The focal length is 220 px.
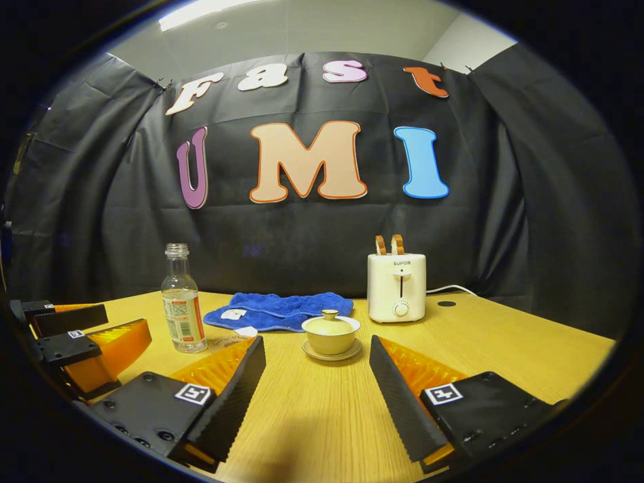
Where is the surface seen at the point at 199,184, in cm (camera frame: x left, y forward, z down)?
(43.2, 64.5, -23.2)

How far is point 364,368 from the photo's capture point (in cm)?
26.1

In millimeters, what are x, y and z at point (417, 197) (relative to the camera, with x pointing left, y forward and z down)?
(-316, 647, -165)

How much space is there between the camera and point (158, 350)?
24.9 cm

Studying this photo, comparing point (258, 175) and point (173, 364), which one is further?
point (258, 175)

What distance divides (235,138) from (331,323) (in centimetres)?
76.5

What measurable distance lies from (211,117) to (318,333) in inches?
38.26

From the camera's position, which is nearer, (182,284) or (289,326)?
(182,284)

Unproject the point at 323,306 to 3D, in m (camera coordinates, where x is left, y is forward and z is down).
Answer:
(-0.003, 0.483, 0.172)

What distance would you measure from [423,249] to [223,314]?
0.64 meters

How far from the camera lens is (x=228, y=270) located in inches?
28.33

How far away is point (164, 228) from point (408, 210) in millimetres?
941

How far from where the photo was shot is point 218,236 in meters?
0.70

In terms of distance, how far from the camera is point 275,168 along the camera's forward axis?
65.6 cm

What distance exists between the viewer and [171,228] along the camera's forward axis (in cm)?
71.9

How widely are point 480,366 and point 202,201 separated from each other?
2.894ft

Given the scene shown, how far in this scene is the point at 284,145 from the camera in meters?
0.65

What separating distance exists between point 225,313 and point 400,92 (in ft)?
3.55

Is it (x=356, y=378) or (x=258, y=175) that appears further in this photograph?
(x=258, y=175)

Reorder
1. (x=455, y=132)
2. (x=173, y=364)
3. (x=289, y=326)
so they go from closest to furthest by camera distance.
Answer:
(x=173, y=364) < (x=289, y=326) < (x=455, y=132)

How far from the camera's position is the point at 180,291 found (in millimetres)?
274

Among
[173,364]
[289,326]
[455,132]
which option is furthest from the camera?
[455,132]

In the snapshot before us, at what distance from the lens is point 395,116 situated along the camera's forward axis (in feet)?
2.12
